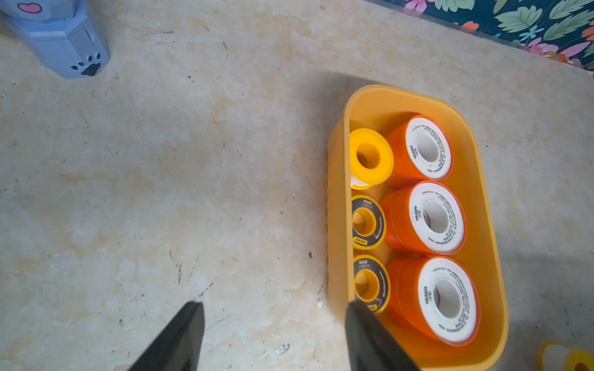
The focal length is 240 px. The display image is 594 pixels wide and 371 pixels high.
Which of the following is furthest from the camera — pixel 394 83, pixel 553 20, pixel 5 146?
pixel 553 20

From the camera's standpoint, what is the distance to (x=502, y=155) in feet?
1.305

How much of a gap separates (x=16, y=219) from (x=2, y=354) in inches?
3.73

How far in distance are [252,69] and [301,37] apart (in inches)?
3.57

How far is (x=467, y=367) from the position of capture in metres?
0.218

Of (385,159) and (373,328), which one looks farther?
(385,159)

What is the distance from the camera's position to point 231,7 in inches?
11.96

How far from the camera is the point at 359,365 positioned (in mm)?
85

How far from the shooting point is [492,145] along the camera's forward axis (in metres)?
0.397

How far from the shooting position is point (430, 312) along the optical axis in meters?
0.231

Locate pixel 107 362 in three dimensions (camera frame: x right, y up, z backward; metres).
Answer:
(-0.152, -0.133, -0.190)

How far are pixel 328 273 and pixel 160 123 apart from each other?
8.93 inches

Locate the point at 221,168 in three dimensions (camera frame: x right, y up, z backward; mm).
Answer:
(-81, 17, -253)

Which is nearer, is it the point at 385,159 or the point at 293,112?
the point at 385,159

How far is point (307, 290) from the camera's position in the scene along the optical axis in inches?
10.01

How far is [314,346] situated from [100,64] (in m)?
0.340

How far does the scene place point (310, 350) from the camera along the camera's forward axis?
0.796 ft

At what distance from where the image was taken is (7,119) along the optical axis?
0.200 metres

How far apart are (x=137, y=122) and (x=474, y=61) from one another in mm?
528

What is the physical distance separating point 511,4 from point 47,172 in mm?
714

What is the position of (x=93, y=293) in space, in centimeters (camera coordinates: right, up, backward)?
(-17.1, -8.5, -19.6)

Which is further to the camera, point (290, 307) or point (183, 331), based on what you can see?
point (290, 307)

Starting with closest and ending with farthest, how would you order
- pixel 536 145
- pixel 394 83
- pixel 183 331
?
pixel 183 331, pixel 394 83, pixel 536 145
